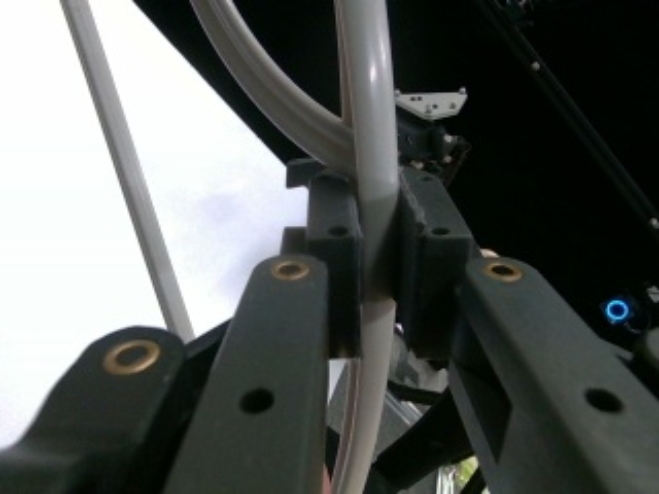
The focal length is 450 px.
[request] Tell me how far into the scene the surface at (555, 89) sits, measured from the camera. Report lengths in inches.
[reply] 40 inches from the camera.
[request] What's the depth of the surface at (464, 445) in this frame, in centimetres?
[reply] Estimated at 52 centimetres.
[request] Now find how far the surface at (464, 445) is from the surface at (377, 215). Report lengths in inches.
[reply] ~20 inches
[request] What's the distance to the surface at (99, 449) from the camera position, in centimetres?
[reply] It's 5 centimetres away.
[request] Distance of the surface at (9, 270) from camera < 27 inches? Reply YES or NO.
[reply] YES.
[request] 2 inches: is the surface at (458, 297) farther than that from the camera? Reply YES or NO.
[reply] YES.
